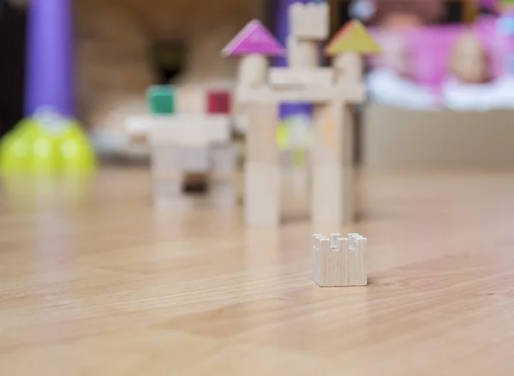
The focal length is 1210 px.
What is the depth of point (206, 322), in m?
0.75
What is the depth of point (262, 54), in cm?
110.9
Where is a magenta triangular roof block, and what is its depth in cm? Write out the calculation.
Pixel: (254, 42)
Edges: (223, 49), (277, 40)
Apparent size = √((277 − 223)² + (49 − 40)²) = 55 px
True size ≈ 5.0 cm
Depth = focal length × true size ÷ apparent size = 1210 × 5.0 ÷ 55 = 110.0 cm
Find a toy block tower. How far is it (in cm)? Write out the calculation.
Pixel: (258, 124)
Edges: (253, 21), (265, 223)
Apparent size = √((265 − 253)² + (223 − 21)²) = 202 px
True size ≈ 18.7 cm
Depth = focal length × true size ÷ apparent size = 1210 × 18.7 ÷ 202 = 112.0 cm
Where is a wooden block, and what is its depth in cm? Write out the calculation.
Pixel: (301, 94)
Edges: (235, 94), (365, 92)
Apparent size = √((365 − 235)² + (94 − 92)²) = 130 px
True size ≈ 12.0 cm
Depth = focal length × true size ÷ apparent size = 1210 × 12.0 ÷ 130 = 111.7 cm
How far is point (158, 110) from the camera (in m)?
1.33
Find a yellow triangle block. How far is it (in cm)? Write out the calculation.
Pixel: (353, 40)
Edges: (328, 43), (374, 39)
Apparent size = √((374 − 328)² + (43 − 39)²) = 46 px
True size ≈ 4.3 cm
Depth = focal length × true size ÷ apparent size = 1210 × 4.3 ÷ 46 = 113.1 cm
